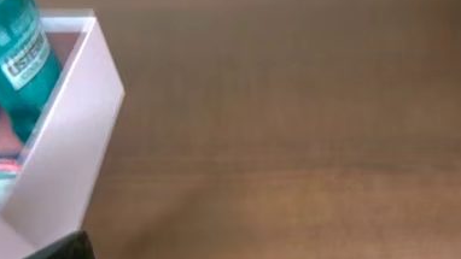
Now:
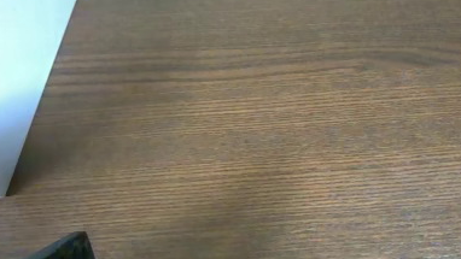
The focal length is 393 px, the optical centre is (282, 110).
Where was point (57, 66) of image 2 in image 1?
[103, 167]
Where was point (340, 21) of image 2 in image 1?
[328, 132]
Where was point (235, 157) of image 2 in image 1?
[243, 247]
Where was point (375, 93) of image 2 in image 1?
[353, 196]
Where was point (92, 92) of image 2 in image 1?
[131, 189]
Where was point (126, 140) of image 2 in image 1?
[158, 231]
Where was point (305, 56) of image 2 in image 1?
[299, 162]
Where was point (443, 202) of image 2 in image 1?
out of view
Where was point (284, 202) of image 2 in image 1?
out of view
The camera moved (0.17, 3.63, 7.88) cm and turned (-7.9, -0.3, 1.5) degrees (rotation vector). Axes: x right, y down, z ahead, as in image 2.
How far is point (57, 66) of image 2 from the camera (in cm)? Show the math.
Match in image 1: (103, 167)
Lens distortion: small
Without the rotation = (103, 167) rotated by (7.9, 0.3, -1.5) degrees = (108, 117)
Disparity in x = 108 - 57 = 51 px
Pixels from centre = 108 - 282 = -174 px
Depth = (focal length * move right - pixels from centre * move ahead) / disparity = (393 * 0.17 - (-174) * 7.88) / 51 = (66.81 - (-1371.12)) / 51 = 1437.93 / 51 = 28.2 cm
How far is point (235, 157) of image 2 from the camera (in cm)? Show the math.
Match in image 1: (243, 247)
Lens distortion: small
Without the rotation = (243, 247) rotated by (7.9, 0.3, -1.5) degrees = (249, 190)
Disparity in y = 190 - 157 = 33 px
Pixels from centre = 190 - 110 = 80 px
Depth = (focal length * move down - pixels from centre * move ahead) / disparity = (393 * 3.63 - 80 * 7.88) / 33 = (1426.59 - 630.4) / 33 = 796.19 / 33 = 24.1 cm
